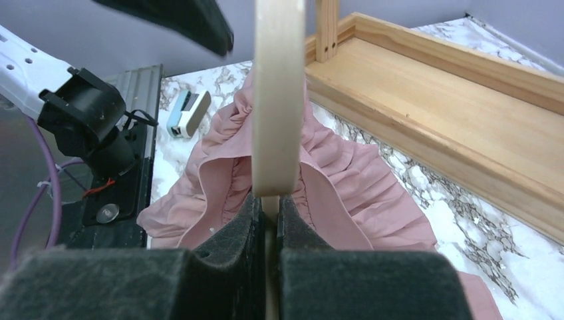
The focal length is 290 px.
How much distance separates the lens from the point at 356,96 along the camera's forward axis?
0.432 m

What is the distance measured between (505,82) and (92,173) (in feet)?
2.175

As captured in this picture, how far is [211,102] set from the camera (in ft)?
1.762

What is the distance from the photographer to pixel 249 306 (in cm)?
6.4

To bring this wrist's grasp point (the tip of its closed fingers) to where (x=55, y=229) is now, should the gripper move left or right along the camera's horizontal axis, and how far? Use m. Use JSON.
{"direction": "left", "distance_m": 0.239}

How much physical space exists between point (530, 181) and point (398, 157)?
149 mm

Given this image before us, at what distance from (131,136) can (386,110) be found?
41.0 centimetres

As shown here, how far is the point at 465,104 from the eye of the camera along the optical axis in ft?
1.532

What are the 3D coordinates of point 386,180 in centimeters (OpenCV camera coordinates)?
(11.8, 2.1, 33.2)

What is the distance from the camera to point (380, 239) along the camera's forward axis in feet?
0.978

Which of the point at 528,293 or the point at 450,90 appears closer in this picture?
the point at 528,293

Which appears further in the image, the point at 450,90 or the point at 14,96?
the point at 450,90

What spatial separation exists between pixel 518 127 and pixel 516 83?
0.267ft

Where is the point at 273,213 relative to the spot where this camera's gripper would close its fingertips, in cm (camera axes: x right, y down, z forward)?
(0.1, 0.1, -4.0)

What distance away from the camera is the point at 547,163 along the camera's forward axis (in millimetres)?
379

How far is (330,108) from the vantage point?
485 mm

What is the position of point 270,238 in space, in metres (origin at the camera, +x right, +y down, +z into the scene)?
(-0.004, 0.025, 0.096)

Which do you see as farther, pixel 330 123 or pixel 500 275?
pixel 330 123

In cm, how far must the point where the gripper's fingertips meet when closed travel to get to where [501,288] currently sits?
29.2

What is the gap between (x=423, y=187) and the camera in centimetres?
37.8

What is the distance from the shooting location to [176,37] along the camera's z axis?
0.605m

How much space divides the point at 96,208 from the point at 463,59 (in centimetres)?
62.6

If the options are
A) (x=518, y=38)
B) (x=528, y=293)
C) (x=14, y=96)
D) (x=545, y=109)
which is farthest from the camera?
(x=518, y=38)

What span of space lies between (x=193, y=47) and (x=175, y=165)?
0.317m

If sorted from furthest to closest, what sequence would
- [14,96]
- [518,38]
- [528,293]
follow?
[518,38] > [14,96] > [528,293]

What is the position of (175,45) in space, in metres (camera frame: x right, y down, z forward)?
(-0.233, -0.251, 0.618)

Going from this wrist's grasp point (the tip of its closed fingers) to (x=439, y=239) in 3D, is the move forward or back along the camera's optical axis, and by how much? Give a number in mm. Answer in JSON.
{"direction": "forward", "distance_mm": 182}
